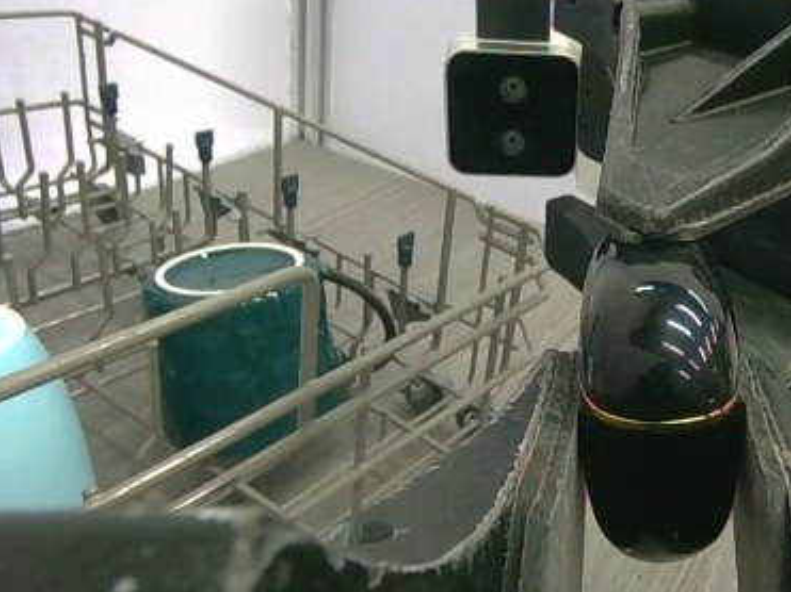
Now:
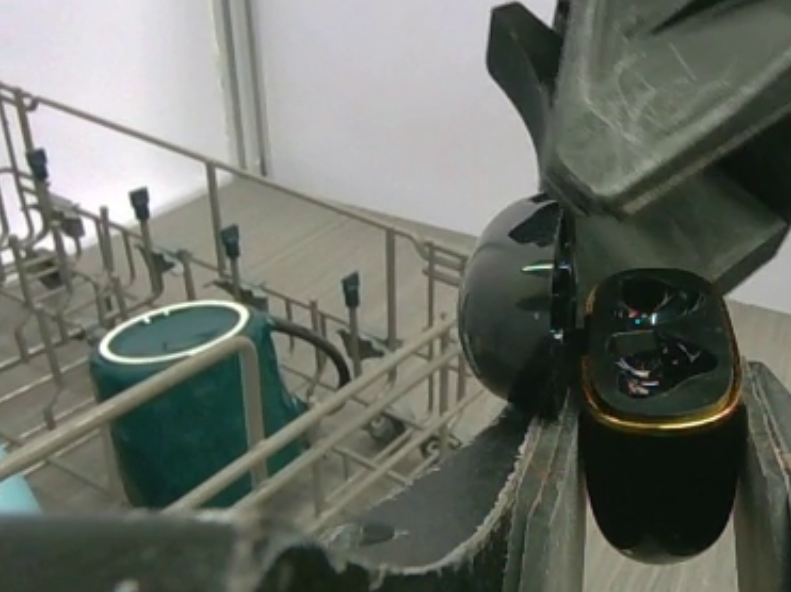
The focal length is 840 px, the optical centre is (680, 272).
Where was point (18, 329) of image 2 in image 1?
[73, 257]
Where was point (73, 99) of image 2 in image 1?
[148, 35]
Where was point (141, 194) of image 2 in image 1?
[206, 136]
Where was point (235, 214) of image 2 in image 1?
[298, 167]
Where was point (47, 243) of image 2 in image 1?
[108, 178]
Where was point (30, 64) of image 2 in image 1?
[113, 1]
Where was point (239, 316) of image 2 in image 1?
[292, 260]
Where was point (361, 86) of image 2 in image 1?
[428, 56]
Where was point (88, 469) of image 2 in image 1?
[130, 401]
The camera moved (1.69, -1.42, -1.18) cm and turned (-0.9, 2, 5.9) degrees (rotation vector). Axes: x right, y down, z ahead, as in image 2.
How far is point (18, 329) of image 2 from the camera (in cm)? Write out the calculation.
Same point in image 1: (73, 257)
Lens distortion: too large to triangulate
Depth ≈ 56.0 cm
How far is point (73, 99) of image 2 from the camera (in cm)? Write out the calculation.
Same point in image 1: (148, 35)
Lens distortion: too large to triangulate
Depth ≈ 71.5 cm
